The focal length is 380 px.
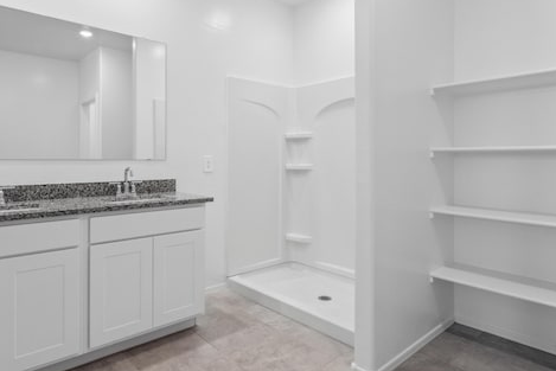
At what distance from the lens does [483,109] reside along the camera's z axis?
8.37 ft

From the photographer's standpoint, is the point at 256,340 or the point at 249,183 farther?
the point at 249,183

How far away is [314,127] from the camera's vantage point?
3619 mm

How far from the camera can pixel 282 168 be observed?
3771 millimetres

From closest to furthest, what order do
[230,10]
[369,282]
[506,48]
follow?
1. [369,282]
2. [506,48]
3. [230,10]

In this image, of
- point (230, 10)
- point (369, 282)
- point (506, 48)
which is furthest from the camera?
point (230, 10)

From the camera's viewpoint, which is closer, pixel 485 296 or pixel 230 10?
pixel 485 296

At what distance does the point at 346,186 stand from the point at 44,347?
8.08 feet

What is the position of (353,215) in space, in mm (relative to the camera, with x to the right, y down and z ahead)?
(658, 253, 3408)

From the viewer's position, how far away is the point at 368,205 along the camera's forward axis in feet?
6.70

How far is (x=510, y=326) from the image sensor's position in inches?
100

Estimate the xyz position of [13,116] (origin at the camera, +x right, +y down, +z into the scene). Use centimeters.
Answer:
(-159, -41, 223)

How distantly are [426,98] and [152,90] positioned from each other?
191 cm

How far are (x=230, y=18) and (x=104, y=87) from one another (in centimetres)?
132

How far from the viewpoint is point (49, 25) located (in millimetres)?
2305

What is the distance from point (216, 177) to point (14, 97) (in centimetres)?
154

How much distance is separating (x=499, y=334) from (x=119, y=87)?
9.93 ft

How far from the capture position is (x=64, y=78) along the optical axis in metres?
2.41

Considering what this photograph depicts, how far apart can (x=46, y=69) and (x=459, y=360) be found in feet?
9.94

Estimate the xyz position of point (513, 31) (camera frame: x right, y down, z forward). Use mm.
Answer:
(1477, -970, 2407)

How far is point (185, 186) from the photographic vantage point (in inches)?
120

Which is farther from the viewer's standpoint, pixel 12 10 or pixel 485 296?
pixel 485 296

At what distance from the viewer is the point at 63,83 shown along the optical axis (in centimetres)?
240
